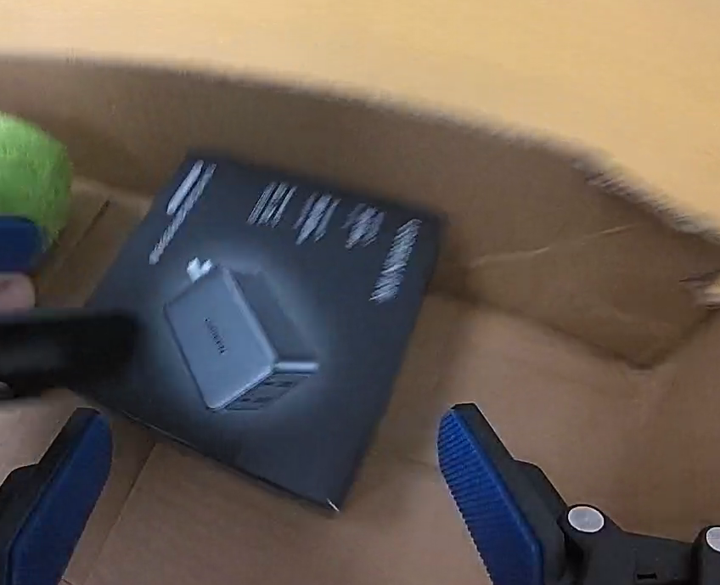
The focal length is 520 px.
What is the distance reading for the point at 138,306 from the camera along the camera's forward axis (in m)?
0.153

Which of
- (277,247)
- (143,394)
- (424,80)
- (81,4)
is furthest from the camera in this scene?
(81,4)

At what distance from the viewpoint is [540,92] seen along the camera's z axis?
27.7 cm

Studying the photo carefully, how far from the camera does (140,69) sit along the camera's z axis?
0.543 feet

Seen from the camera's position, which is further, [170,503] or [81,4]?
[81,4]

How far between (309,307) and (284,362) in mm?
19

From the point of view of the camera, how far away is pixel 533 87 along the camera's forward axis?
279 mm

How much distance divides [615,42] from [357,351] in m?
0.313

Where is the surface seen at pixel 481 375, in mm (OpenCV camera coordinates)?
(47, 31, 193)

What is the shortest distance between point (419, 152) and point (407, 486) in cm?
11.2

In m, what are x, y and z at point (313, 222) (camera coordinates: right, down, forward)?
(-0.015, -0.023, 0.169)

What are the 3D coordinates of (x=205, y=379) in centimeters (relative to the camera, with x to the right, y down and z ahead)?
(-4.3, 2.5, 14.2)

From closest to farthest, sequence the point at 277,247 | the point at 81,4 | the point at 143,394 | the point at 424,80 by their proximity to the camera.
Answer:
the point at 143,394 < the point at 277,247 < the point at 424,80 < the point at 81,4

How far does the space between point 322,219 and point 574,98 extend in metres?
0.198

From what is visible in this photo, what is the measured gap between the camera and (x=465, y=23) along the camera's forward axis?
0.308 meters

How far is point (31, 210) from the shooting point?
166 mm

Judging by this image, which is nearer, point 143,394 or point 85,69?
point 143,394

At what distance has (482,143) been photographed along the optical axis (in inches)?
5.62

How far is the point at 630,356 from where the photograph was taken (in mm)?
181

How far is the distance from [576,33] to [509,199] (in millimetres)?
245

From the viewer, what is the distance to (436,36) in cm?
30.0

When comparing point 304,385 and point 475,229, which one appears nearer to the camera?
point 304,385

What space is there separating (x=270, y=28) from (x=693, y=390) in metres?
0.306
